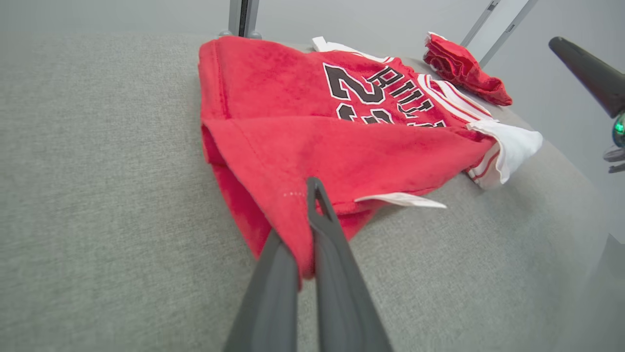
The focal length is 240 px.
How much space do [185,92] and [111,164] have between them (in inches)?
3.79

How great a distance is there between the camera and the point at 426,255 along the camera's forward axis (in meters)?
0.19

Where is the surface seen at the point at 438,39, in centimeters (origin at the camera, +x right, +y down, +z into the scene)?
(26.2, -26.8, 48.4)

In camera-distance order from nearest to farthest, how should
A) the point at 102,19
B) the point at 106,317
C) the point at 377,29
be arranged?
1. the point at 106,317
2. the point at 102,19
3. the point at 377,29

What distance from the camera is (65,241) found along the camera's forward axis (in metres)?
0.12

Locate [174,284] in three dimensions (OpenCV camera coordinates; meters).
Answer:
(-0.074, 0.062, 0.127)

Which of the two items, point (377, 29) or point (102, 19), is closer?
point (102, 19)

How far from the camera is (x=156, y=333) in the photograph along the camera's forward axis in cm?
11.3

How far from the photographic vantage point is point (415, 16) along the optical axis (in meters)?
0.86

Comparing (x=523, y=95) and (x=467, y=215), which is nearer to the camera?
(x=467, y=215)

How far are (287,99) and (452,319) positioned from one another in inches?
8.60

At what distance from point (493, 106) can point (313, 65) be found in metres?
0.42

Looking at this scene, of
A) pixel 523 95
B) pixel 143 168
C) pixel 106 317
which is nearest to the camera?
pixel 106 317

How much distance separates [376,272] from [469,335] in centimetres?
7.8

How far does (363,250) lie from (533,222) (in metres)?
0.23

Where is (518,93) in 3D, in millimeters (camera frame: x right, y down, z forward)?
(912, -333, 1018)

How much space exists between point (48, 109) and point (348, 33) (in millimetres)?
828

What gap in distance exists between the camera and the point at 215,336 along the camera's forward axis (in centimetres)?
12.0

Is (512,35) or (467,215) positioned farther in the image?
(512,35)

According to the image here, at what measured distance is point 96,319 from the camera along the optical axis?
0.11 metres

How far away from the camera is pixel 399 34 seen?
89.9 centimetres

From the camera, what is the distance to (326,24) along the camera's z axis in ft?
2.46

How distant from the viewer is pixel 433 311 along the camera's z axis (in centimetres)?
16.5
